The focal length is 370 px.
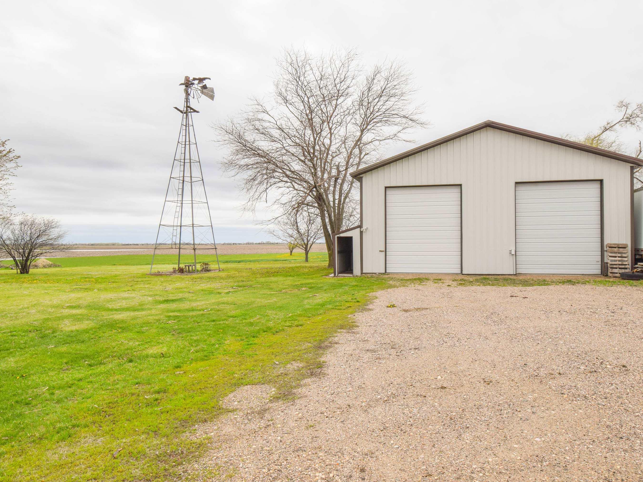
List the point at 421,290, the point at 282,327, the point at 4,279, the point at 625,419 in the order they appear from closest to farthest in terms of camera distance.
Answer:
1. the point at 625,419
2. the point at 282,327
3. the point at 421,290
4. the point at 4,279

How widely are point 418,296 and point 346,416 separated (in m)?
7.66

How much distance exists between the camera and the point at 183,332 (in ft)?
24.6

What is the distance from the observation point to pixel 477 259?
15.9m

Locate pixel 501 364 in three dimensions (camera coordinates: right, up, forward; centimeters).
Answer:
(240, -164, 477)

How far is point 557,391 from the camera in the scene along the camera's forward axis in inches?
151

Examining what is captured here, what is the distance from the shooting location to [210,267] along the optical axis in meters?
27.1

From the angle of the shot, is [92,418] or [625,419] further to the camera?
[92,418]

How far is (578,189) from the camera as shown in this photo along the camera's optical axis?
15085mm

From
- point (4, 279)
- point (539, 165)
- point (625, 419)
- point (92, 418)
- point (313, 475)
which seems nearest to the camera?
point (313, 475)

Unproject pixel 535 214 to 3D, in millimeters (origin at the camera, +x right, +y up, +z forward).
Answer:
(9296, 1149, 15484)

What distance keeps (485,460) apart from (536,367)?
2401mm

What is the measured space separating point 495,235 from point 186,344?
13.6 metres

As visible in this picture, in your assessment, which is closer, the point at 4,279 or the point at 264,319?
the point at 264,319

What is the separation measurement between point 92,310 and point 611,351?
11.4 metres

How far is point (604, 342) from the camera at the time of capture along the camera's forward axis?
5476 mm

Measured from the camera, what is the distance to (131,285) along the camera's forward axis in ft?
54.3

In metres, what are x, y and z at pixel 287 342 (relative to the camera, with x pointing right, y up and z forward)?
(-0.59, -1.79, 6.51)

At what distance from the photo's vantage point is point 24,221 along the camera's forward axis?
2574cm

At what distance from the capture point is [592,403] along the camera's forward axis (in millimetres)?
3507

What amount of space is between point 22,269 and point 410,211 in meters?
25.6

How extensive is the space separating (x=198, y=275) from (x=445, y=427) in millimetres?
20220

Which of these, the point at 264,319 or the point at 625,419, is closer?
the point at 625,419
